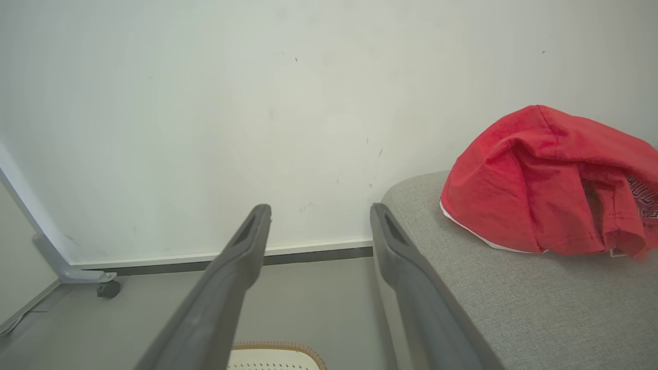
> Find the distance between pixel column 81, row 235 and the camera. I need it in m. Answer in JSON.
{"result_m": 0.803}
> Order pixel column 222, row 36 and pixel column 75, row 214 by distance to the camera: which is closest? Answer in JSON.
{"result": "pixel column 222, row 36"}
> Which is further into the scene, pixel column 363, row 94 or pixel column 190, row 173? Answer in JSON.
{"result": "pixel column 190, row 173"}
